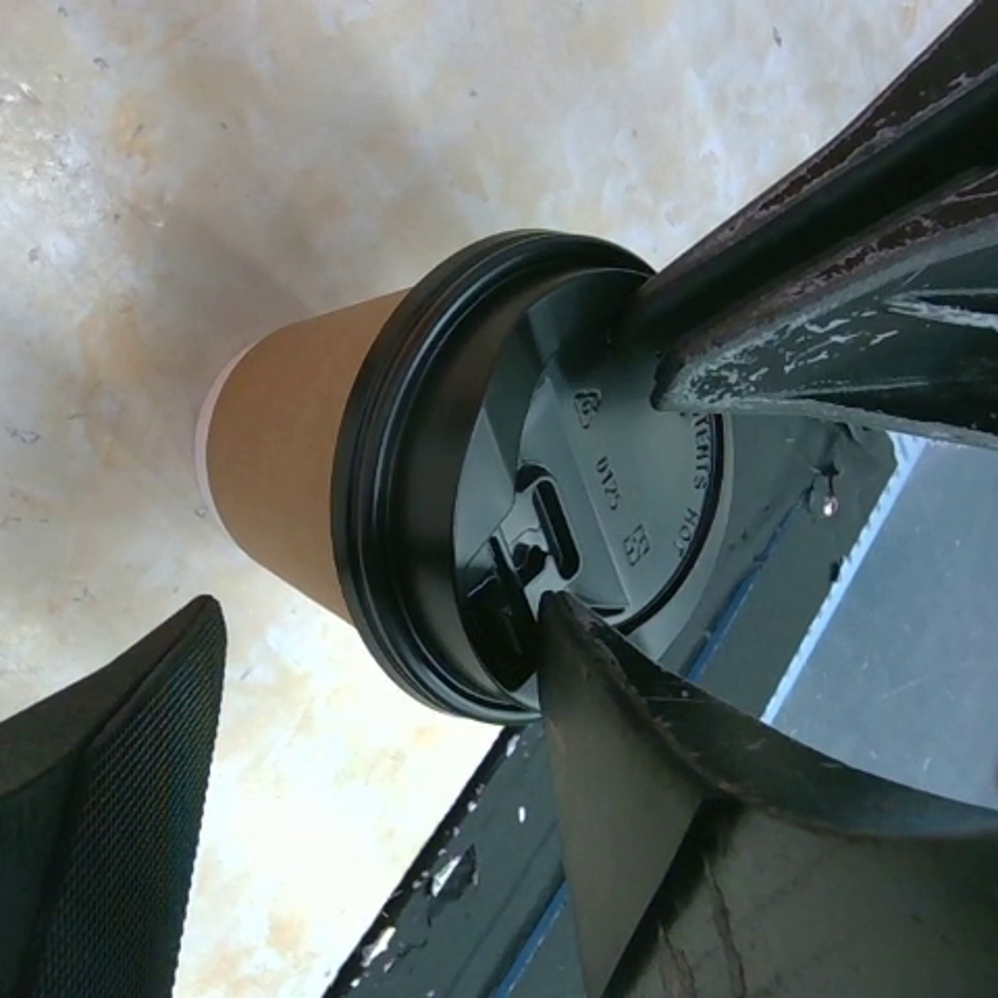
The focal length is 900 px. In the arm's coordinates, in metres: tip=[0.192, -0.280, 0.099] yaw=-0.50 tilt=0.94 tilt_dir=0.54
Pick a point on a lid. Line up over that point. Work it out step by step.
Lid: at (524, 479)
Where the gripper would land: (378, 615)
Gap right in the picture ≈ 0.016 m
Gap up in the picture ≈ 0.023 m
Picture right, in the arm's axes = (cos(yaw), sin(yaw)) = (cos(-0.50), sin(-0.50)) = (0.878, -0.479)
Picture up, in the arm's axes = (-sin(yaw), cos(yaw)) = (0.479, 0.878)
Move = gap right * picture right + gap up * picture up = 0.016 * (0.878, -0.479) + 0.023 * (0.479, 0.878) = (0.025, 0.013) m
New position = tip + move = (0.192, -0.280) + (0.025, 0.013) = (0.217, -0.267) m
Distance to move = sqrt(0.025^2 + 0.013^2) = 0.028 m
Lined up before the move (within 0.02 m)? 0.028 >= 0.02, so no
